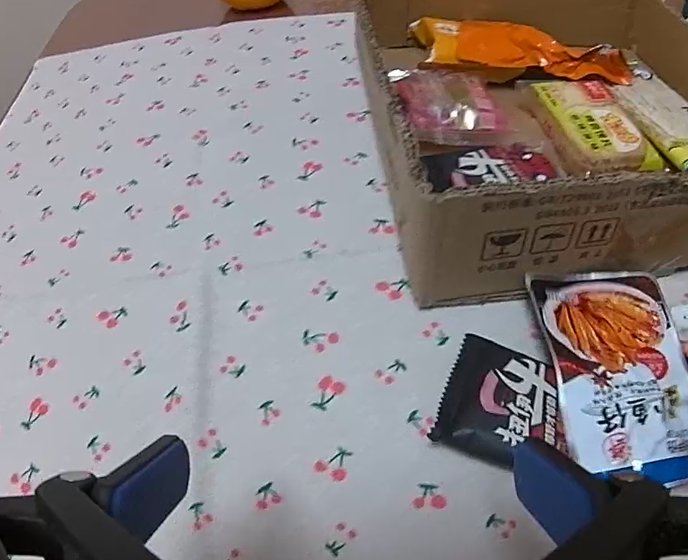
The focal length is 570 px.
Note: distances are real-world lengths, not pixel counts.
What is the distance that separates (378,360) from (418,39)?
0.273 m

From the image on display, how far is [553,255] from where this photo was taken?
0.255 meters

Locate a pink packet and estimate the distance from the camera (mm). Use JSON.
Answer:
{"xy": [454, 107], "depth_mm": 306}

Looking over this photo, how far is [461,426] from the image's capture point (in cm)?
22.3

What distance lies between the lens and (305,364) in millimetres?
262

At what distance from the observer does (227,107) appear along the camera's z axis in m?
0.392

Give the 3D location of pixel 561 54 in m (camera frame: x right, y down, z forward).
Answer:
(0.151, -0.159, 0.353)

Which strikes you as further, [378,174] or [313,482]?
[378,174]

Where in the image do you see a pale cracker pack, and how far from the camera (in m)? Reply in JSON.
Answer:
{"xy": [675, 122], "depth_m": 0.319}

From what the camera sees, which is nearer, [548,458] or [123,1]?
[548,458]

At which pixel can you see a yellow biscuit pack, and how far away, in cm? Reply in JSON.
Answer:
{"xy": [595, 126], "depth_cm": 30.9}

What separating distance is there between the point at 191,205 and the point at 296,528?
20.0cm

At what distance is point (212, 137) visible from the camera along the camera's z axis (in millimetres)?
371

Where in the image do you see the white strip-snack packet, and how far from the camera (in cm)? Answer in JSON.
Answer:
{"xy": [618, 373], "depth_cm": 22.7}

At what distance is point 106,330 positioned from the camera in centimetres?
27.7

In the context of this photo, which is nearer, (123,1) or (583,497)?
(583,497)

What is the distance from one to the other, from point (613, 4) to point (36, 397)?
50.2 cm

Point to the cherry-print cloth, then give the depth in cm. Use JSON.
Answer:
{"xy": [177, 225], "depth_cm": 32.1}

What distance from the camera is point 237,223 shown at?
319mm

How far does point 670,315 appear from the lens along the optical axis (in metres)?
0.243

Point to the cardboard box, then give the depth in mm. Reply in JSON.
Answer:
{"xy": [610, 233], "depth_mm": 247}

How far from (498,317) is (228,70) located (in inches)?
11.58

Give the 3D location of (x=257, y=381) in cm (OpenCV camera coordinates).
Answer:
(-4.0, 4.7, 25.6)
